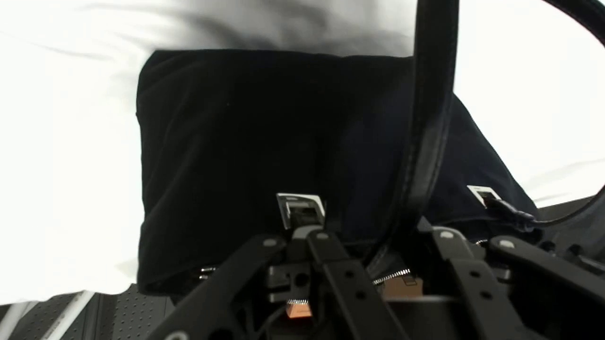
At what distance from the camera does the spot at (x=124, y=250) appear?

The range from the camera to the spot at (x=124, y=250) is 15.9 in.

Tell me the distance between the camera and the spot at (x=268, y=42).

Seen from the camera, the spot at (x=268, y=42) lies at a depth of 12.5 in.

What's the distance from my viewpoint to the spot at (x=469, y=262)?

The spot at (x=469, y=262) is at a depth of 4.1 in.

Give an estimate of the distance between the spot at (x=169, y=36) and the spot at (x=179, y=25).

The estimated distance from the spot at (x=179, y=25) to the spot at (x=169, y=36) is 0.5 in.

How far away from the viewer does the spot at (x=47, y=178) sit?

The picture puts the spot at (x=47, y=178) at a depth of 13.5 in.

